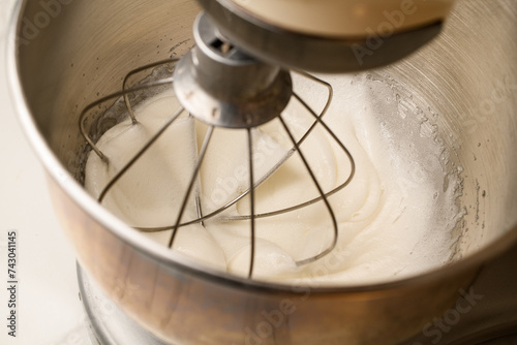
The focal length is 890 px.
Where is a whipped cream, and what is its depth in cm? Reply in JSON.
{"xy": [361, 209], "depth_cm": 43.5}
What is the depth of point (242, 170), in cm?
44.1
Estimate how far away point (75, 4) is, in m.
0.382
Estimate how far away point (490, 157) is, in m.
0.409
